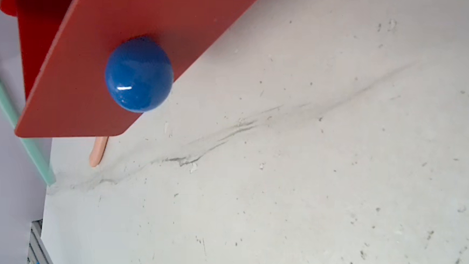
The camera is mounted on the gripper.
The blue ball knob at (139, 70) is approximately 3 cm in width.
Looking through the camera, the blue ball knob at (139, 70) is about 15 cm away.
